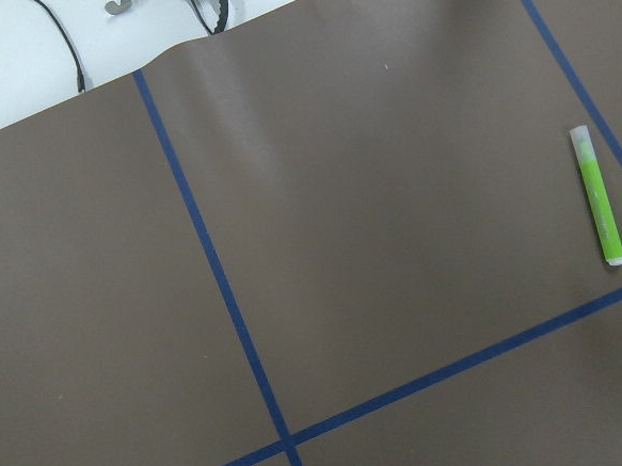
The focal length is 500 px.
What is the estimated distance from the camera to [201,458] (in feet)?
1.500

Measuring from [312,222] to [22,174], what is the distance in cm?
30.7

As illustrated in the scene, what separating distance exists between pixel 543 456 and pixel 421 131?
31.8cm

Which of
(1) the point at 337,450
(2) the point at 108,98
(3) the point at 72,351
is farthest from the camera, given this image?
(2) the point at 108,98

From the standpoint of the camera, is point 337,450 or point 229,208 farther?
point 229,208

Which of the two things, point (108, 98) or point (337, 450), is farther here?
point (108, 98)

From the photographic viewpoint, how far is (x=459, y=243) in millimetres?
472

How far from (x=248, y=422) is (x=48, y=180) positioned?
319 mm

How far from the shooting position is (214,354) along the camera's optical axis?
0.471 meters

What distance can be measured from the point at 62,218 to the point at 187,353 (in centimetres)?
19.1

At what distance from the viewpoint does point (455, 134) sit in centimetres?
48.9

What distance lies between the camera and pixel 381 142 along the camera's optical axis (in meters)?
0.493

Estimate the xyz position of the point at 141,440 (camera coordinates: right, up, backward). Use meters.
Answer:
(-0.159, -0.195, -0.463)

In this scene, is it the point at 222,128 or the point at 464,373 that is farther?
the point at 222,128

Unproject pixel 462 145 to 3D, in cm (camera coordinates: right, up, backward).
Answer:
(14.9, 8.6, -48.7)

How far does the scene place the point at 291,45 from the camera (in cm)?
51.7

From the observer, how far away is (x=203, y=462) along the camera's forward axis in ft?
1.497

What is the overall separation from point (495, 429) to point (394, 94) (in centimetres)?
33.1

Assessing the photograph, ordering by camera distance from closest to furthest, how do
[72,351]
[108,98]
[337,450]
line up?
[337,450], [72,351], [108,98]

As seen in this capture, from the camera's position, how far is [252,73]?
515 mm

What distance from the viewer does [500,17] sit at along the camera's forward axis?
505mm

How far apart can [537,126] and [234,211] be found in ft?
1.013

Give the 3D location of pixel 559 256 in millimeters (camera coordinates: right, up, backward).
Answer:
(232, -22, -463)
